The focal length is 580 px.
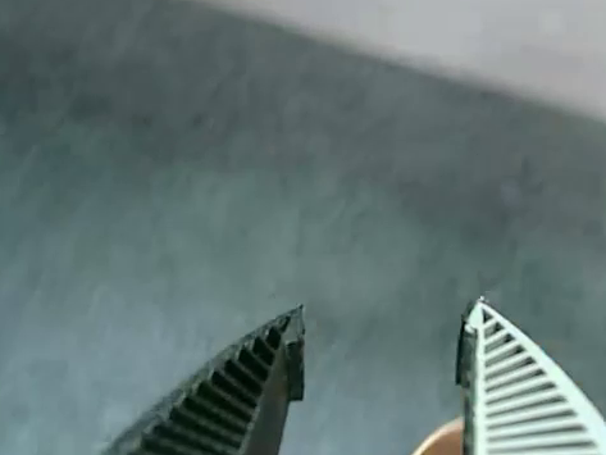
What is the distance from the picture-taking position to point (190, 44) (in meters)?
0.36

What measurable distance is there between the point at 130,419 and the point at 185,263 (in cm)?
8.1

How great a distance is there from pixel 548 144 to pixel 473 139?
4.6 cm

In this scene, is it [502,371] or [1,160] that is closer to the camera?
[502,371]

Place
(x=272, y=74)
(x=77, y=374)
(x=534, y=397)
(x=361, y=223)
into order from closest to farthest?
(x=534, y=397)
(x=77, y=374)
(x=361, y=223)
(x=272, y=74)

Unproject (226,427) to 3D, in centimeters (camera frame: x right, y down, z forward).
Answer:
(-1.3, 3.3, 9.5)

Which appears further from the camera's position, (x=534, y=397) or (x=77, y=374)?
(x=77, y=374)

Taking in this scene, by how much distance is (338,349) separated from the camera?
0.961ft

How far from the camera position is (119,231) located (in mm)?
315

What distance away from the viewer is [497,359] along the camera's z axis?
0.11 metres

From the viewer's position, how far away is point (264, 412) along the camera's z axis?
0.10 m

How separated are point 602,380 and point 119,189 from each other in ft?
0.90

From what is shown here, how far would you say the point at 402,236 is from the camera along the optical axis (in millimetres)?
317

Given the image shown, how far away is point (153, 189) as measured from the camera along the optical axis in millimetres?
324

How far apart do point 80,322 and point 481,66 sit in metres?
0.28

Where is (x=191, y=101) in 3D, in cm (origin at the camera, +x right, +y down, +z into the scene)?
(-6.5, -7.4, 34.6)

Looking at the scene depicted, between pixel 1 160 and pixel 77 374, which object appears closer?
pixel 77 374

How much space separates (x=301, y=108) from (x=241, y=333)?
5.46 inches

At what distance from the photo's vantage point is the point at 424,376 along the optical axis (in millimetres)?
288

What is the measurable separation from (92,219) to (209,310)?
0.08 metres

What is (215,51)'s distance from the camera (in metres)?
0.36

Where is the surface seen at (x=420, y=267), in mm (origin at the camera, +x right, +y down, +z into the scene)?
(64, 22, 310)

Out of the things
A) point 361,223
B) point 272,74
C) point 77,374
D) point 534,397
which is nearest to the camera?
point 534,397
